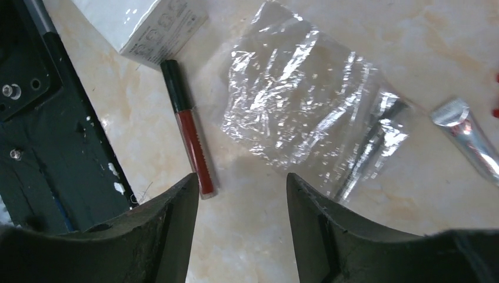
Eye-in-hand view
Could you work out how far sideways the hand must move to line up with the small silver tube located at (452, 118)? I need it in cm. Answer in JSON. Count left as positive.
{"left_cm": -13}
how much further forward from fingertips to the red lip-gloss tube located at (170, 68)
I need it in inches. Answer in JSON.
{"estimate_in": 3}
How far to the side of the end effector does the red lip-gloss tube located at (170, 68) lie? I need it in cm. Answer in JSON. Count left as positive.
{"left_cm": 5}
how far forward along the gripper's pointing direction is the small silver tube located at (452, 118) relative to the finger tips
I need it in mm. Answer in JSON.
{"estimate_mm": 30}
